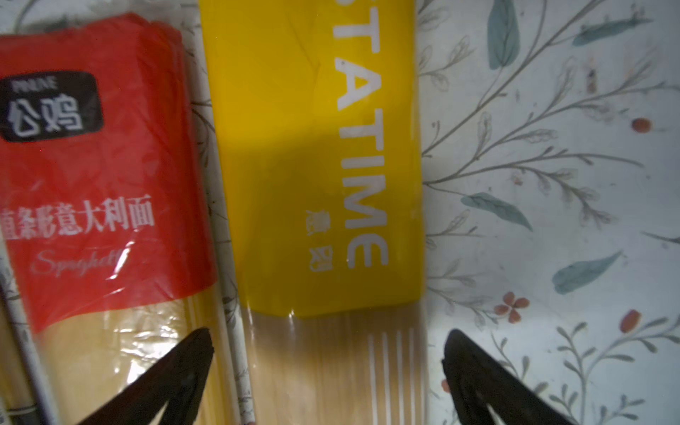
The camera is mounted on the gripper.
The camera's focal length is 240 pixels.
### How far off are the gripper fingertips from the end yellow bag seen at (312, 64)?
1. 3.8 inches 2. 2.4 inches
1. 3.8 inches

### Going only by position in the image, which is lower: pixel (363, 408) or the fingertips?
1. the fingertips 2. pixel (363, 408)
2. pixel (363, 408)

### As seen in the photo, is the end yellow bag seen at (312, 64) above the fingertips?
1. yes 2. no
1. yes

